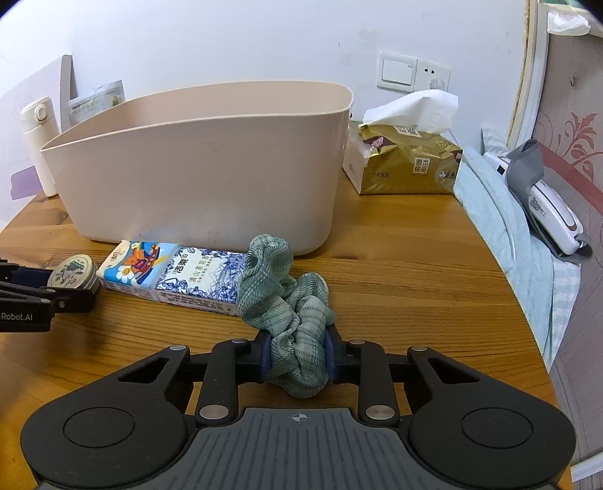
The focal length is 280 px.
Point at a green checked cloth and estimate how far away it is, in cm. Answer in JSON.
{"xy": [281, 305], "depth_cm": 12.8}
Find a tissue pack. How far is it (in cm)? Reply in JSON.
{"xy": [386, 159], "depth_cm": 27.9}
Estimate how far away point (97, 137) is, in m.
0.14
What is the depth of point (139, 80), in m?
0.50
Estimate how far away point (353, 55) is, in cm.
47.5
